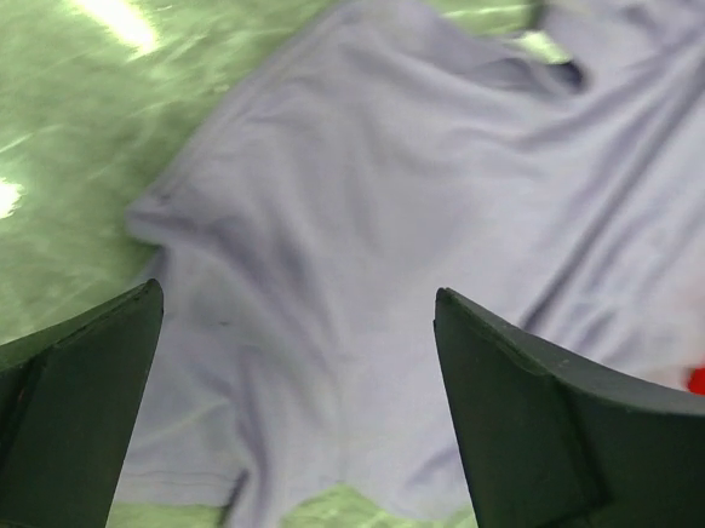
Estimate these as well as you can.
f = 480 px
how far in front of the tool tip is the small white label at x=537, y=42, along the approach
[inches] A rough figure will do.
7in
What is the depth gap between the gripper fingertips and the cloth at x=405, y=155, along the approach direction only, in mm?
119mm
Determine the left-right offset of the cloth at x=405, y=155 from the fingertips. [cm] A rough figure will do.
Right by 5cm
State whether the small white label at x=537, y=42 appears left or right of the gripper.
Right
